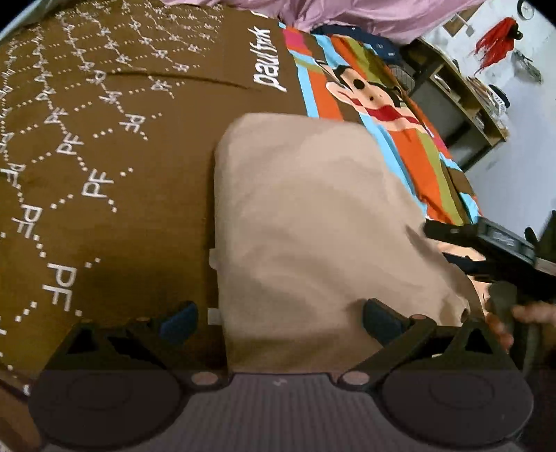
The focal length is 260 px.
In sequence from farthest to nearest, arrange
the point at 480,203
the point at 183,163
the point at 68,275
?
the point at 480,203 > the point at 183,163 > the point at 68,275

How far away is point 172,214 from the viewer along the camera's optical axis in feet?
0.670

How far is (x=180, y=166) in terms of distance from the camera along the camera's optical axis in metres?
0.235

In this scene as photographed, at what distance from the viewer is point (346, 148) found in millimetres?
238

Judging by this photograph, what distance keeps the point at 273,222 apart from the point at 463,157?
231.6cm

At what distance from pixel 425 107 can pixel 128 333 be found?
6.892 feet

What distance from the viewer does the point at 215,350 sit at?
163mm

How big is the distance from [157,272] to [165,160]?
0.391 ft

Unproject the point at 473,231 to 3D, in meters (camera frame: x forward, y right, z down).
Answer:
(0.184, 0.172, -0.009)

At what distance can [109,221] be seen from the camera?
0.568 ft

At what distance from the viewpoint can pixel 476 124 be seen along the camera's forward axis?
4.102 ft

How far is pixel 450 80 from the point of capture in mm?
1006

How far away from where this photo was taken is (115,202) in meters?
0.183

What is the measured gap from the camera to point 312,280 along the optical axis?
0.155m

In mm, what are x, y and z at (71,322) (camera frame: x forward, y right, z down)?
(124, -141, 54)

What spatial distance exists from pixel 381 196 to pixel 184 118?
24.4 centimetres

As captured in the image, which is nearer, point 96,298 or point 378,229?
point 96,298

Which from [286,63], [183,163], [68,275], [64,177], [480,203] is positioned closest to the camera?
[68,275]

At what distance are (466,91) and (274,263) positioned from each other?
1.713 m

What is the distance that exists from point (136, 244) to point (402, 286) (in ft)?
0.672

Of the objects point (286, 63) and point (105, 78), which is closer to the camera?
point (105, 78)

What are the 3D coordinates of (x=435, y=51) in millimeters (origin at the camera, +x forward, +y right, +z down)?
(840, 766, -942)

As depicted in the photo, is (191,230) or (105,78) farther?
(105,78)
